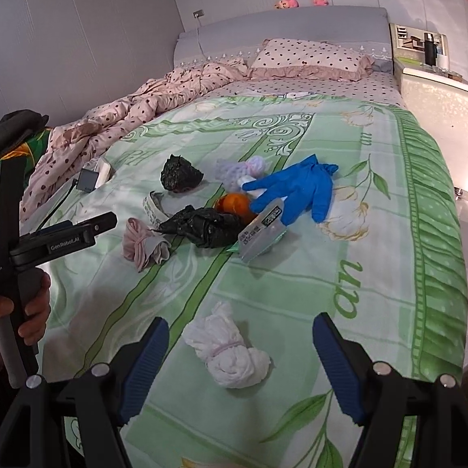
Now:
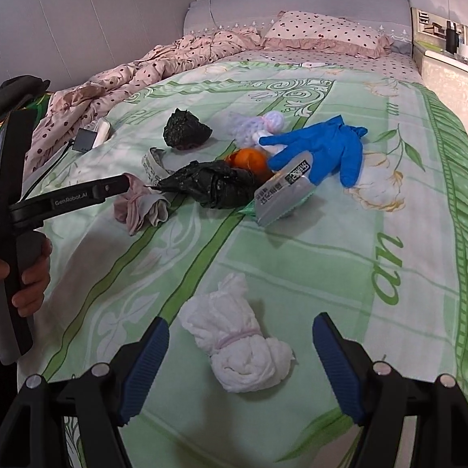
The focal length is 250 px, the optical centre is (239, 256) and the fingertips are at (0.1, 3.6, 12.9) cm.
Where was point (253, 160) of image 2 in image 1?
[238, 204]
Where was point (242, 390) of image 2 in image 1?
[230, 385]
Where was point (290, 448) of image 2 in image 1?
[270, 432]
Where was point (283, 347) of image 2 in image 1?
[261, 354]
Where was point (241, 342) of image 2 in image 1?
[229, 351]
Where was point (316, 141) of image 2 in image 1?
[291, 183]
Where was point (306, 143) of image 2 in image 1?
[283, 186]
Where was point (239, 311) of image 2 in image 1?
[227, 328]
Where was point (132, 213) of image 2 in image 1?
[139, 252]
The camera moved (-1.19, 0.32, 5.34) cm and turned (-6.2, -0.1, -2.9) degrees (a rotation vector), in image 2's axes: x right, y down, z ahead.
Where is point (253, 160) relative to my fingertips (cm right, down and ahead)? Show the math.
In image 1: (238, 204)
Lens distortion: too large to triangulate
Estimated depth ≈ 26.1 cm
Right of the camera ≈ 1.5 cm
Down from the camera ≈ -10.7 cm
Offset = (right, down, depth) − fingertips = (1.5, -10.7, 26.1) − (0.1, 3.6, 12.9) = (1.4, -14.3, 13.2) cm
Between the fingers? no
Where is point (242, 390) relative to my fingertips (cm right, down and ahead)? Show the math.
In image 1: (230, 385)
Lens distortion: large, but it mostly cancels out here
Corrected for the turn = (230, 385) rotated by (6.2, 0.1, 2.9) degrees = (225, 352)
Parallax in y = 352 − 390 = -38 px
Pixels from centre = 352 − 256 = 96 px
Depth = (focal length × move down − pixels from centre × move ahead) / parallax = (250 × 0.32 − 96 × 5.34) / (-38) = (80 − 512.64) / (-38) = -432.64 / (-38) = 11.4 cm
Right of the camera ≈ 0.1 cm
Down from the camera ≈ 6.8 cm
Offset = (right, down, depth) − fingertips = (0.1, 6.8, 11.4) − (0.1, 3.6, 12.9) = (0.0, 3.2, -1.5) cm
Between the fingers? no
